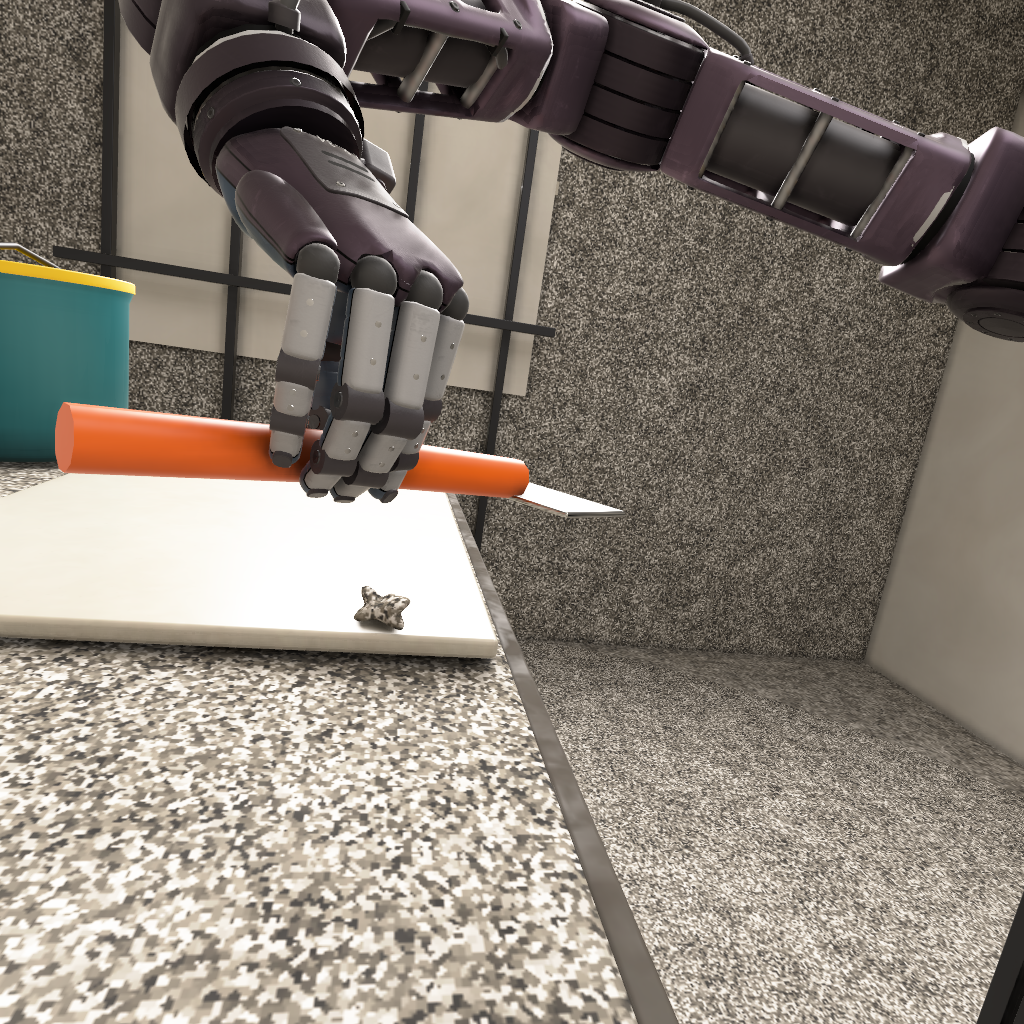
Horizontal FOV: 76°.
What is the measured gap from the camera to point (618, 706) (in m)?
2.048

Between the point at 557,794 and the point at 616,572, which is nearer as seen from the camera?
the point at 557,794

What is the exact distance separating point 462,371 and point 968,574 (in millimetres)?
1925

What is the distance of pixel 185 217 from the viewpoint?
1.935m

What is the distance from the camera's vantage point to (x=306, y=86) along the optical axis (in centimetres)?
21.9

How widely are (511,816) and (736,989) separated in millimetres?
1144

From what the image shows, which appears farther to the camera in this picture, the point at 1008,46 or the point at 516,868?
the point at 1008,46

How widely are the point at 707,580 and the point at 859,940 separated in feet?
4.590

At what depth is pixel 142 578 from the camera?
0.440 m

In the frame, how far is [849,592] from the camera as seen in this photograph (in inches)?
104.78

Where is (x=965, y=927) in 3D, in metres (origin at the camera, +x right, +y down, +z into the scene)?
(0.933, 0.854, 1.334)

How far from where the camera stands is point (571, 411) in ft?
7.513

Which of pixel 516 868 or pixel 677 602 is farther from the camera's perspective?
pixel 677 602

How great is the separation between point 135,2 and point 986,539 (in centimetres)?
270.9

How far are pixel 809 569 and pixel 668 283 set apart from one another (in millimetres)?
1264

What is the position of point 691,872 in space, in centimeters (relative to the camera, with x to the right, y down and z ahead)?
(38.0, 76.4, 137.5)

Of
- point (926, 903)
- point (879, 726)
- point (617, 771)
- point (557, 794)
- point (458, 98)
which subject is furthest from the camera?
point (879, 726)

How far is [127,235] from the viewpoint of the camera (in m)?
1.920

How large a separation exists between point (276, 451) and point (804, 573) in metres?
2.713

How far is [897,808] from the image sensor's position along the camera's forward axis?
172.0 cm

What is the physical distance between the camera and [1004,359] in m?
2.260

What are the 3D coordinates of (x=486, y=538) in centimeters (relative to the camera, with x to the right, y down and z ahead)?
(-9.2, 9.6, 234.4)

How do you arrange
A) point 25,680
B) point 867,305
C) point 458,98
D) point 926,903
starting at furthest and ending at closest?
point 867,305
point 926,903
point 458,98
point 25,680
